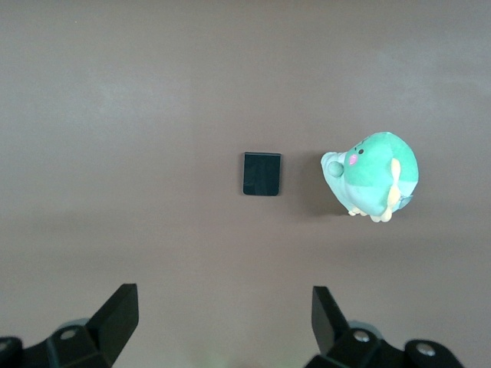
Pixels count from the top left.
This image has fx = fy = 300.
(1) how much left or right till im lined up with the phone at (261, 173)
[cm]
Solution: Right by 4.2 cm
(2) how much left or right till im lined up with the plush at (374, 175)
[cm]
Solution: Right by 19.1 cm
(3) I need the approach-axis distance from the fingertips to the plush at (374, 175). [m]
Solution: 0.258 m
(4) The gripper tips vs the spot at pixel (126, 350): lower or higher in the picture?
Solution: Higher
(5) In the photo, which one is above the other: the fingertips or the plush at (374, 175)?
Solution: The plush at (374, 175)
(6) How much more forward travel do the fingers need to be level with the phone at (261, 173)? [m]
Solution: 0.435 m
